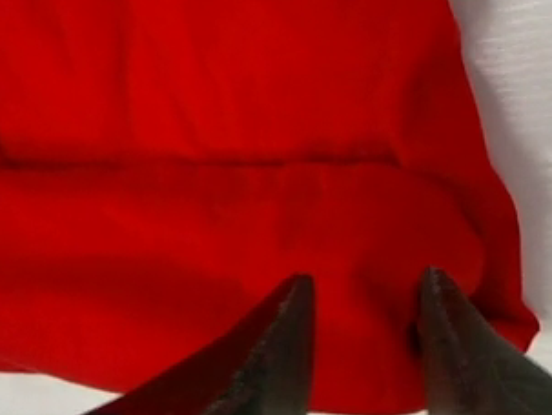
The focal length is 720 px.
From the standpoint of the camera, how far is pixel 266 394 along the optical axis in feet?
0.304

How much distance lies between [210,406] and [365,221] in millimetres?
109

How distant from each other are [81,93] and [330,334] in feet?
0.383

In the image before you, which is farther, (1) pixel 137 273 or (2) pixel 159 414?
(1) pixel 137 273

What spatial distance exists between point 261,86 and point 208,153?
0.031 m

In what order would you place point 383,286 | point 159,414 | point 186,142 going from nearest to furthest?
point 159,414, point 383,286, point 186,142

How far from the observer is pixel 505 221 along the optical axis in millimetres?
185

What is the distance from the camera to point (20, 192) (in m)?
0.254

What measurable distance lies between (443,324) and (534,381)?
0.025 meters

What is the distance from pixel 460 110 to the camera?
17.9 cm

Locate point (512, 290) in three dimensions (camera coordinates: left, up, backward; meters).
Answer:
(-0.065, -0.023, -0.191)

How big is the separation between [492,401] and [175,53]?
0.531 ft

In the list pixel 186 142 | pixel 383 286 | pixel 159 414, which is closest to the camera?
pixel 159 414

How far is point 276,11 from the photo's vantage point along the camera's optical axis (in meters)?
0.190

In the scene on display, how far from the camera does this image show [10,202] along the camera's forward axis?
0.255 meters

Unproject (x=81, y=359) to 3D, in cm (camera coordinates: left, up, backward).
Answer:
(6.0, -4.8, -23.9)

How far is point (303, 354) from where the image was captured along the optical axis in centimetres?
12.6

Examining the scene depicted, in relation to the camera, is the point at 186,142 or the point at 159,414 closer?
the point at 159,414

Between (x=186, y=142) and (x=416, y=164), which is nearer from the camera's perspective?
(x=416, y=164)

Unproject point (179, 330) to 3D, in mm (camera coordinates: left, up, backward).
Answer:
(27, -36, -218)

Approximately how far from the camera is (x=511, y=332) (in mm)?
191

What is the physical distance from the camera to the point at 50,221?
9.74 inches

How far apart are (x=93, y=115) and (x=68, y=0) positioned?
0.119ft
